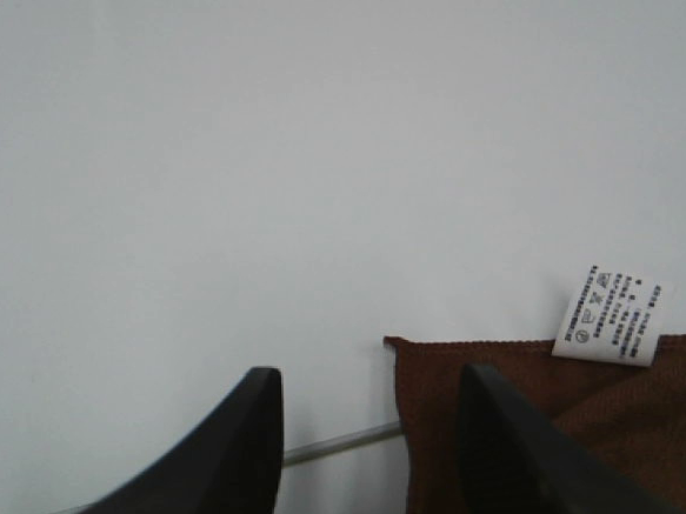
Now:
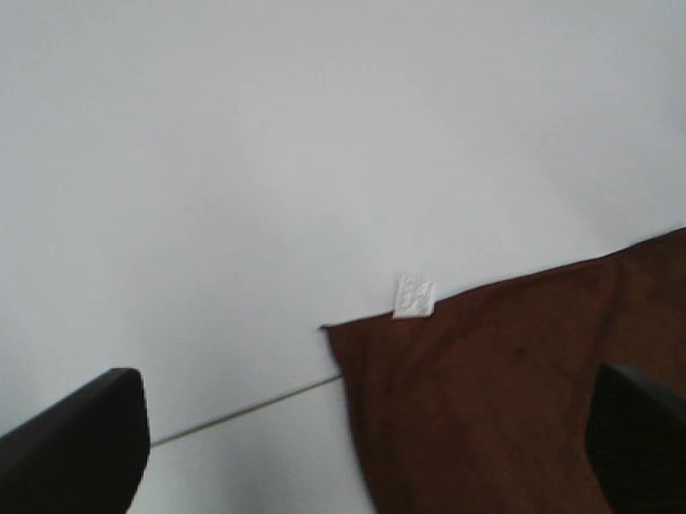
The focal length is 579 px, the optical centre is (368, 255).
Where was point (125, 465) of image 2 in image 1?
on the gripper
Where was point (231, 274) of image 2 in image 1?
[128, 242]
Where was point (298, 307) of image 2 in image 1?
[242, 304]
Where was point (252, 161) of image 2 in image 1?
[215, 92]
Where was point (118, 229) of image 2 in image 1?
out of view
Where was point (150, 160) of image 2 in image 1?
[53, 84]
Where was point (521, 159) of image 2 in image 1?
[674, 102]
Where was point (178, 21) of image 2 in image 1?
out of view
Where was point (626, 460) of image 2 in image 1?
on the gripper
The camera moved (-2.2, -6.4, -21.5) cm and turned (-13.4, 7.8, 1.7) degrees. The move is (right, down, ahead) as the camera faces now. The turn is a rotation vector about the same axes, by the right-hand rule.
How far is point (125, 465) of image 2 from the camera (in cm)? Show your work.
In image 1: it moves with the camera, so can't triangulate
Estimated depth ≈ 10.9 cm
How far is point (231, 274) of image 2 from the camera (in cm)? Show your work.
In image 1: (128, 242)
Lens distortion: small
With the camera's turn undone = (128, 242) rotated by (13.4, -7.8, -1.7) degrees = (17, 106)
Disparity in x = 17 - 231 = -214 px
Pixels from centre = 17 - 368 = -351 px
Depth = (focal length * move right - pixels from centre * move ahead) / disparity = (579 * (-2.2) - (-351) * (-21.5)) / (-214) = (-1273.8 - 7546.5) / (-214) = -8820.3 / (-214) = 41.2 cm
